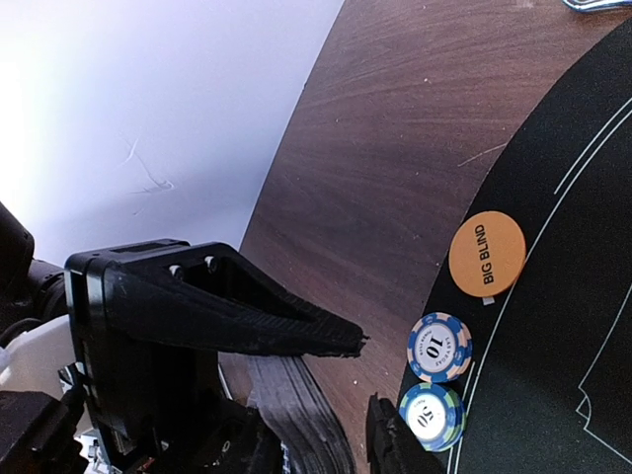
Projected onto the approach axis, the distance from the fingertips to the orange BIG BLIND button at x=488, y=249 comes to 88 millimetres.
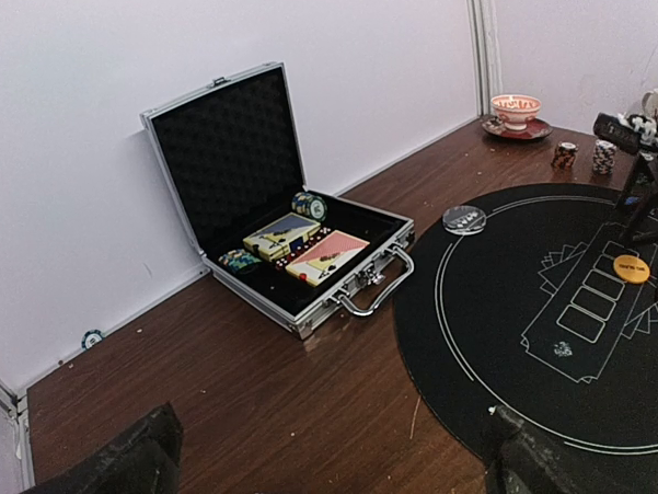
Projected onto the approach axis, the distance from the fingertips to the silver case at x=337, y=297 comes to 259 millimetres.
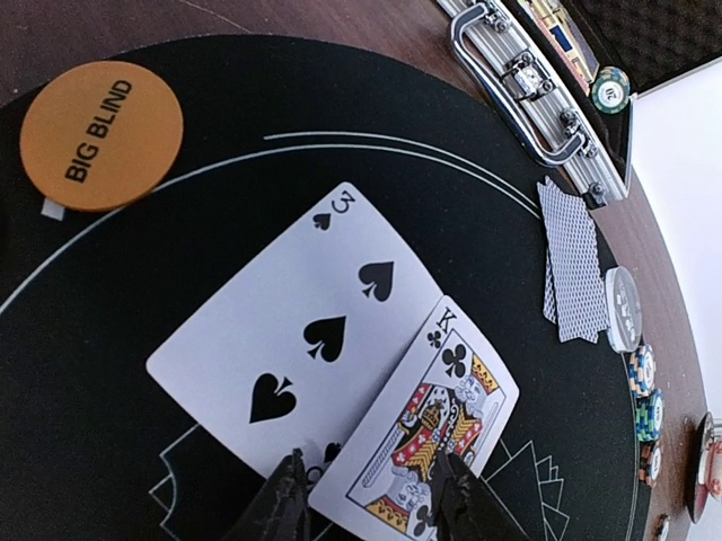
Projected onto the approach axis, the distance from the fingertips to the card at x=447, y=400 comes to 35 millimetres.
